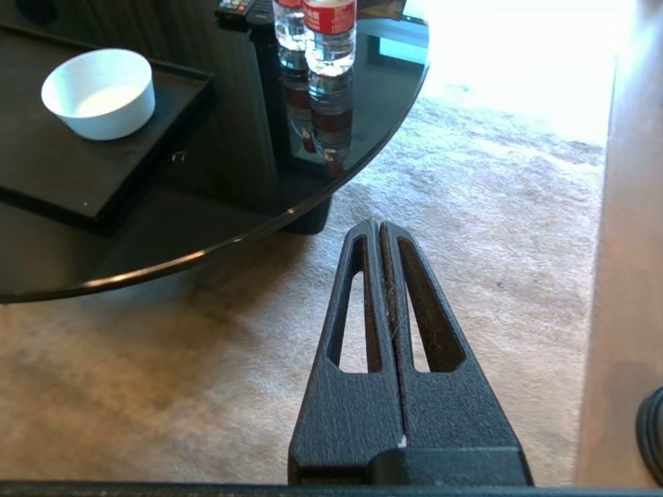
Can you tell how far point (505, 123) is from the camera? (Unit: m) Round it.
1.16 metres

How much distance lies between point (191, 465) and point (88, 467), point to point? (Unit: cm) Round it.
17 centimetres

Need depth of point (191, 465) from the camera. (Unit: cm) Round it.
73 centimetres

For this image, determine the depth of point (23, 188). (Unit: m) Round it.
0.48 metres

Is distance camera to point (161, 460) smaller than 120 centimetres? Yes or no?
yes

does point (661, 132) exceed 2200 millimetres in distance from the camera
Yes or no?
no

